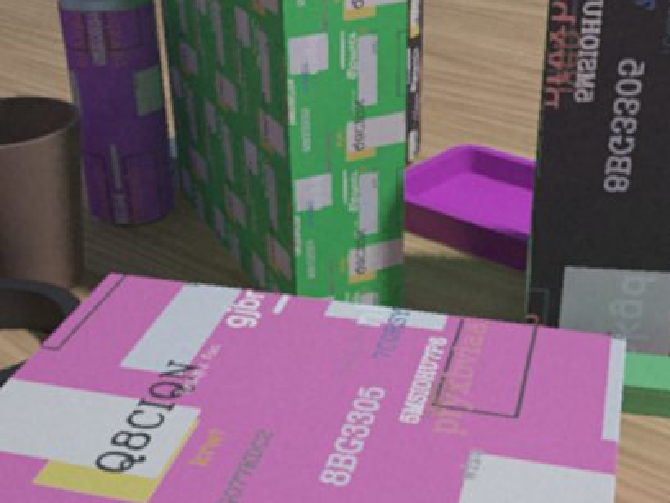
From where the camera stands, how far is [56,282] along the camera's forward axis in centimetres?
54.0

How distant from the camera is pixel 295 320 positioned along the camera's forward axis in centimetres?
40.1

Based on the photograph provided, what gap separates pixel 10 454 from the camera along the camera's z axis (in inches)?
13.01

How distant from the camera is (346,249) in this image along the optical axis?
1.596ft

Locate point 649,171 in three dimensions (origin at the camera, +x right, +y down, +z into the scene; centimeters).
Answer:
(13.1, -3.3, 43.3)

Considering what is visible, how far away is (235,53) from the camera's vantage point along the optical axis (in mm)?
494

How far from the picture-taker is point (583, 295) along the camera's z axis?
1.526 feet

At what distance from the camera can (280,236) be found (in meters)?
0.489

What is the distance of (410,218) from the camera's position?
1.960ft

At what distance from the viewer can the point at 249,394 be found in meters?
0.358
